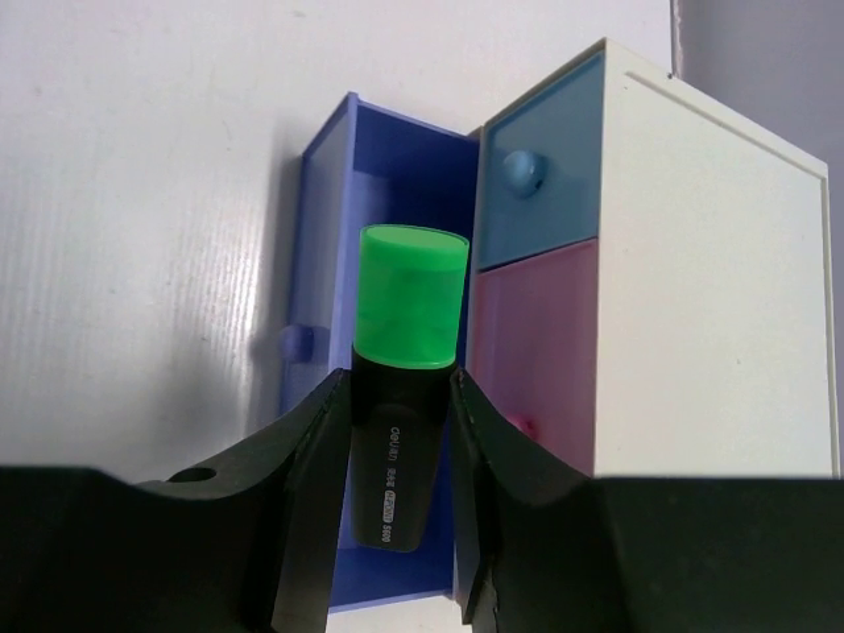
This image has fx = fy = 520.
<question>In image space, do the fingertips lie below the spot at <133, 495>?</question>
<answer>No.</answer>
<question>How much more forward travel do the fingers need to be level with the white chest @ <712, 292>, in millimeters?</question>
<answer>Looks like 64 mm.</answer>
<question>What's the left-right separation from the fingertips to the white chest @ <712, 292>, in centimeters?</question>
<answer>I'd say 12.6 cm right.</answer>
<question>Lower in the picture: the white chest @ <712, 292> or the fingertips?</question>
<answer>In the picture, the fingertips appear lower than the white chest @ <712, 292>.</answer>
